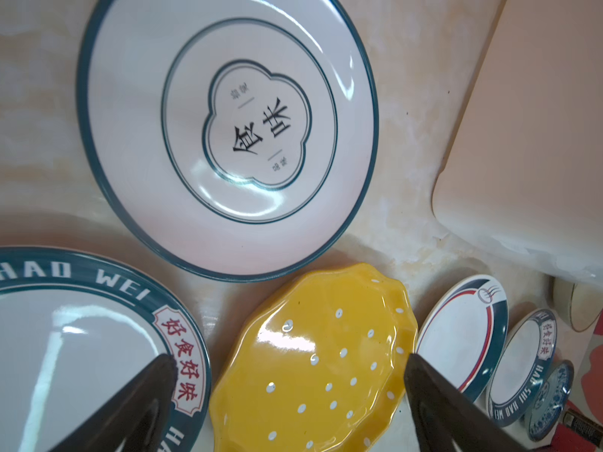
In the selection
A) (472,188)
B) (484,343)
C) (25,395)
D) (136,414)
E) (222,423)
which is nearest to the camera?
(136,414)

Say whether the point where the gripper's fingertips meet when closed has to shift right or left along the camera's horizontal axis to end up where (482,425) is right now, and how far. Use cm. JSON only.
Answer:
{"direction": "right", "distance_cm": 4.9}

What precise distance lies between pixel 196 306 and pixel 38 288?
0.083 m

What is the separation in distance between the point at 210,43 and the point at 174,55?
0.070 ft

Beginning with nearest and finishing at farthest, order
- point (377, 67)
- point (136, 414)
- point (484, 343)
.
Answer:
point (136, 414), point (377, 67), point (484, 343)

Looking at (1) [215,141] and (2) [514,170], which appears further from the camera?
(2) [514,170]

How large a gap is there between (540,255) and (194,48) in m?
0.288

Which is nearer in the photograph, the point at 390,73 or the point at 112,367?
the point at 112,367

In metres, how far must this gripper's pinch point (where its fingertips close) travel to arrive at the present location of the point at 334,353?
0.152

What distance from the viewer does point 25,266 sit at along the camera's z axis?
115 millimetres

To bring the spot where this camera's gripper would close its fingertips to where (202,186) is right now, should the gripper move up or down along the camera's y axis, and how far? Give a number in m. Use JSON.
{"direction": "up", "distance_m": 0.072}

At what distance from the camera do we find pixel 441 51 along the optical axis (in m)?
0.230

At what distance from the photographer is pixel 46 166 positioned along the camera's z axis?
0.122 metres

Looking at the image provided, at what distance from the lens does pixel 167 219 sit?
14.0cm

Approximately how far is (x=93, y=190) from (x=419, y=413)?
178 mm

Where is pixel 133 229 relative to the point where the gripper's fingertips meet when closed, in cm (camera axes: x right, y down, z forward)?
(-8.4, -4.7, 3.6)

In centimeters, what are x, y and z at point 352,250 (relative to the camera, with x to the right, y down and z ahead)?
(4.5, 2.0, 23.0)

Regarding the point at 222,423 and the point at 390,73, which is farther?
the point at 390,73

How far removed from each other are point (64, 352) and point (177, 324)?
0.195 feet

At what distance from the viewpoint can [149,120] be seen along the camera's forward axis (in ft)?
0.439

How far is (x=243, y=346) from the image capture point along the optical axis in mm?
179

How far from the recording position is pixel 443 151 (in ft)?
0.842

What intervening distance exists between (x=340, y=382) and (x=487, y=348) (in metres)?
0.243

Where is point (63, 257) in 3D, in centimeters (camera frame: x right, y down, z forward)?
(-11.9, 1.5, 12.0)

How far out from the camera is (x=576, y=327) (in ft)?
1.463

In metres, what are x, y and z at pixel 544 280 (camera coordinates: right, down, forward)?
(0.383, 0.080, 0.423)

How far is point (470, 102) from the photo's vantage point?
0.830 ft
